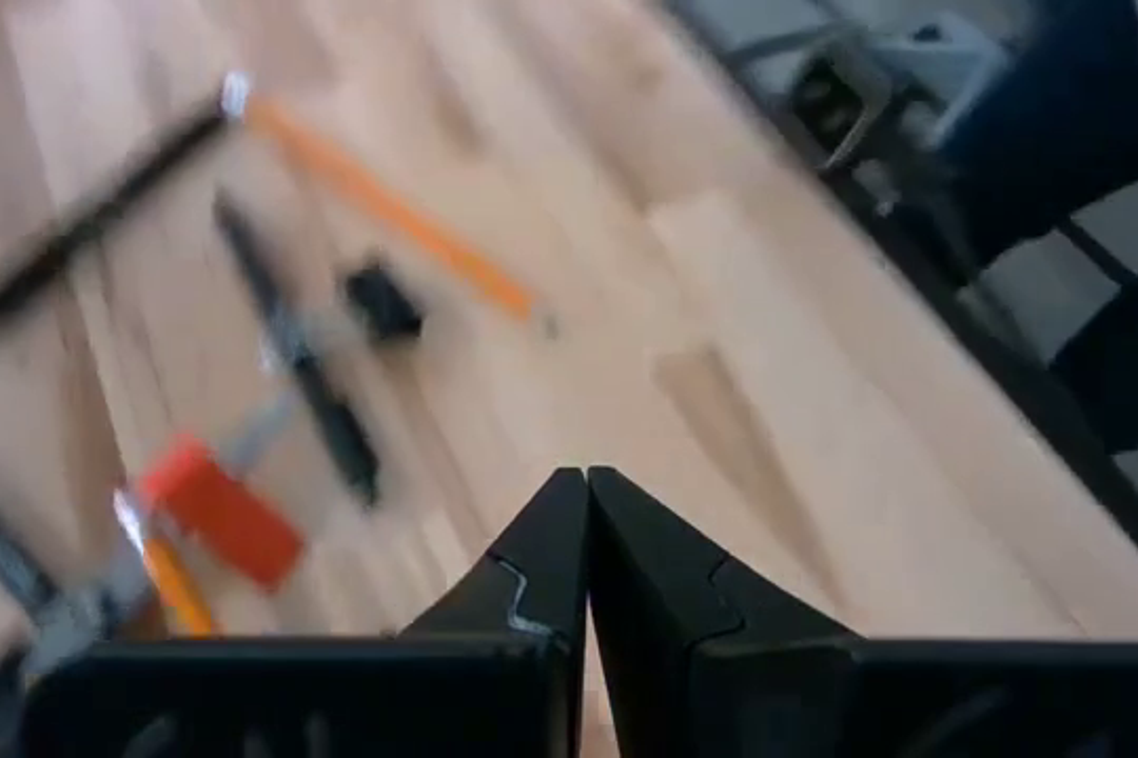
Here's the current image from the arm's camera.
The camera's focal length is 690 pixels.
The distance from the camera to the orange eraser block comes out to 0.197 metres.
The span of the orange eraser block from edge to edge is 0.019 metres.
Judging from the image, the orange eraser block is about 0.050 metres long.
